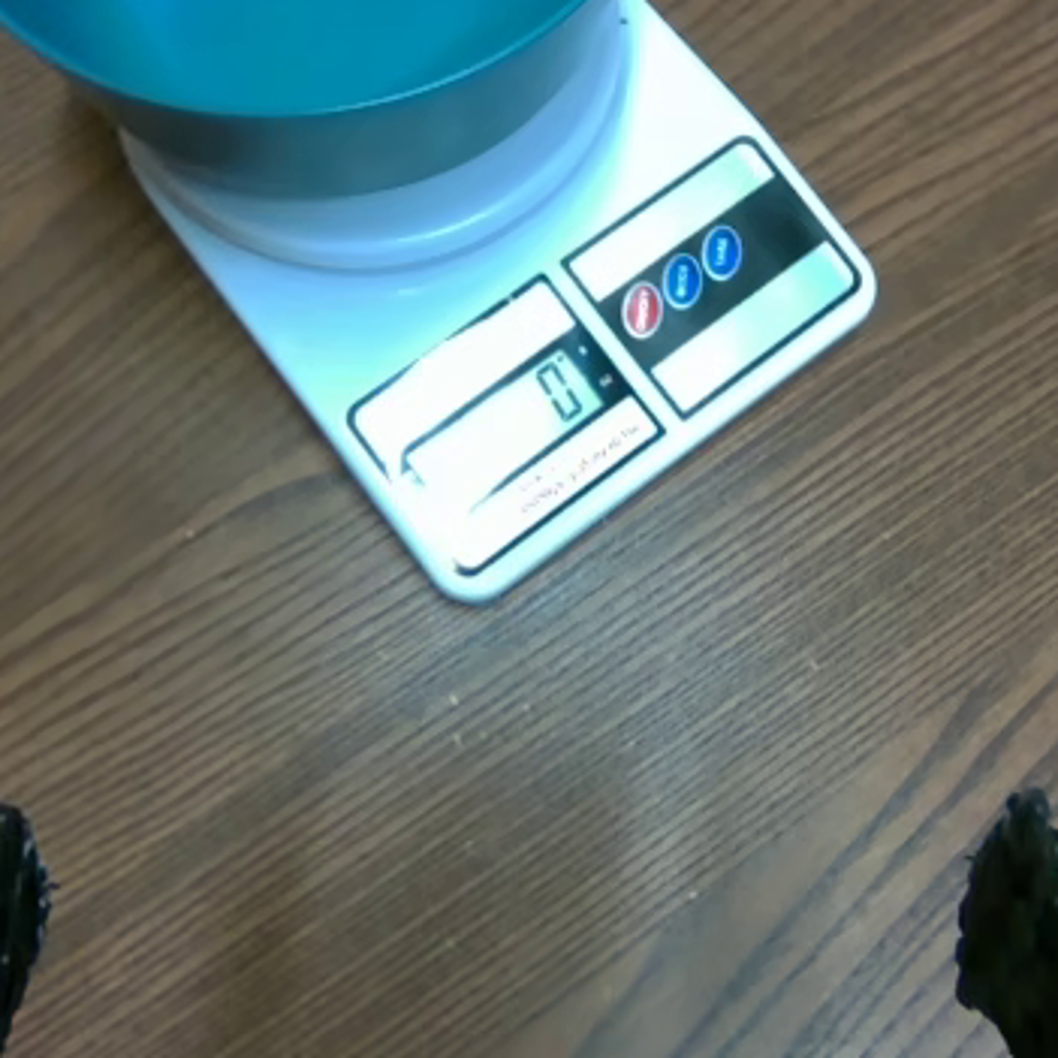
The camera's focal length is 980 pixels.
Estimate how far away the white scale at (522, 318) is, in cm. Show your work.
Physical size ~ 15.0 cm
Edges: (290, 385), (709, 70)
Size in pixels = sqrt((709 - 290)**2 + (385 - 70)**2) = 524 px
Distance = focal length * physical size / size in pixels = 980 * 15.0 / 524 = 28.1 cm
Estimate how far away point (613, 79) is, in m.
0.267
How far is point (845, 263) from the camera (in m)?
0.275
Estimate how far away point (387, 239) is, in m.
0.255
